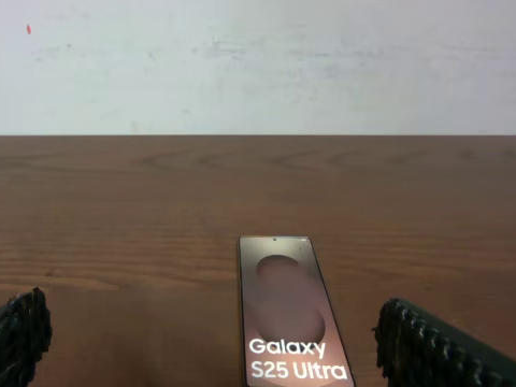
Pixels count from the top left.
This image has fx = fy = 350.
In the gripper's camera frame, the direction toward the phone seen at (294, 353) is down.
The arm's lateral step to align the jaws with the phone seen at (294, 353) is 6.0 centimeters right.
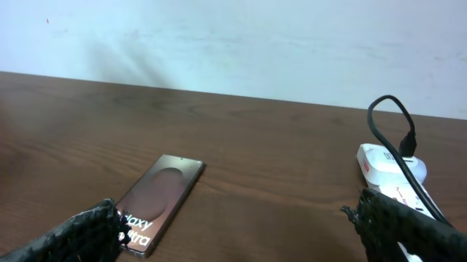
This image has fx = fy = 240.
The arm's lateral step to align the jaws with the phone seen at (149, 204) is 10.5 centimeters left.
